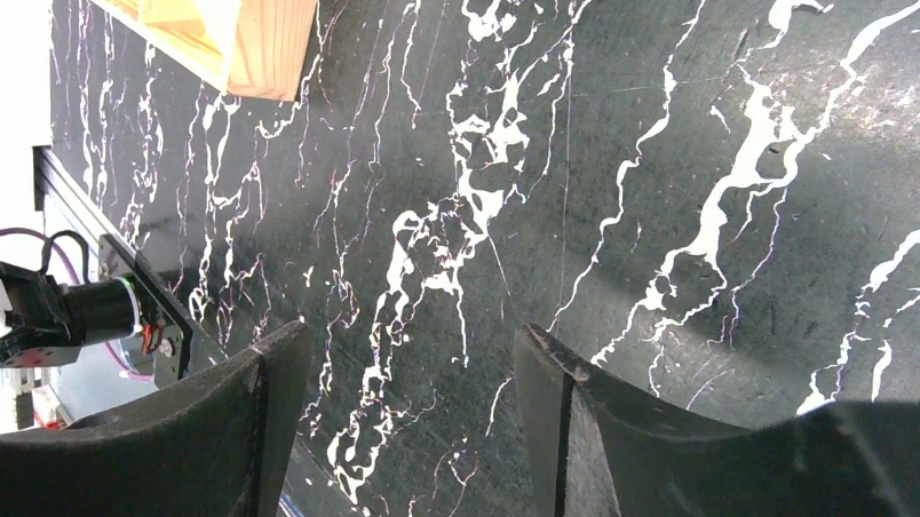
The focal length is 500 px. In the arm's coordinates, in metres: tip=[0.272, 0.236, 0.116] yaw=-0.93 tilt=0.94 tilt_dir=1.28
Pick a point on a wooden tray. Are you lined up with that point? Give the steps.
Wooden tray: at (234, 37)
Going straight down, the gripper lands at: (558, 282)
Offset right in the picture ≈ -0.168 m
Offset up in the picture ≈ 0.126 m
Picture right, in the arm's axes = (cos(yaw), sin(yaw)) = (cos(-0.93), sin(-0.93)) = (0.598, -0.802)
Picture up, in the arm's axes = (-sin(yaw), cos(yaw)) = (0.802, 0.598)
Move = offset right × picture right + offset up × picture up = -0.168 × (0.598, -0.802) + 0.126 × (0.802, 0.598) = (0.001, 0.210) m
Goal = tip + move = (0.272, 0.236) + (0.001, 0.210) = (0.273, 0.446) m
Length of the move = √(0.001² + 0.210²) = 0.210 m
Lined up (within 0.02 m)? 0.210 ≥ 0.02, so no
